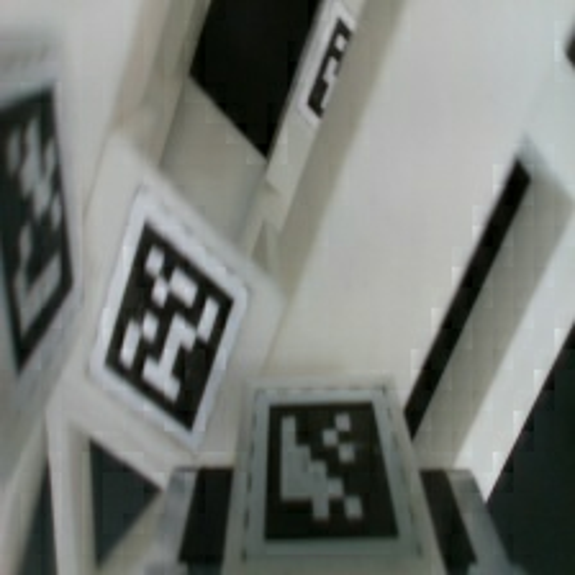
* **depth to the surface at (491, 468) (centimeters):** 17.8
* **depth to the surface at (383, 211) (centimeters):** 8.4
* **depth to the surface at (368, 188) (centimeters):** 8.3
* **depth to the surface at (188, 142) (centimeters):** 17.4
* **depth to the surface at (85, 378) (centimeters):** 8.7
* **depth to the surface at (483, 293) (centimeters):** 19.2
